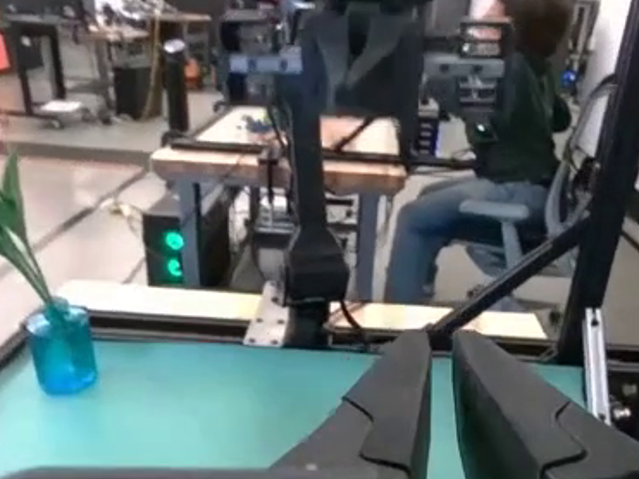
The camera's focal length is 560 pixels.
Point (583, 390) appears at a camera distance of 26 inches.
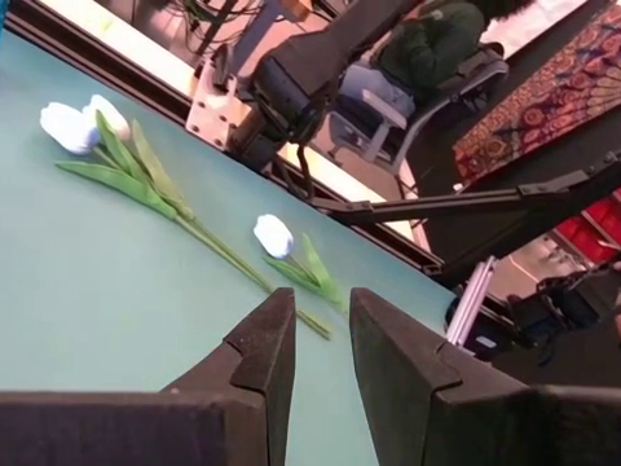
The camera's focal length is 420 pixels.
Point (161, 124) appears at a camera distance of 17 inches.
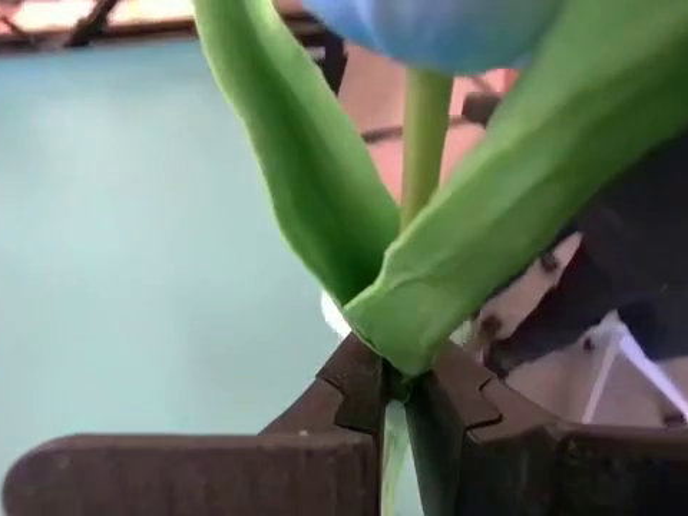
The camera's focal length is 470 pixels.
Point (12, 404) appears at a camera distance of 17 inches.
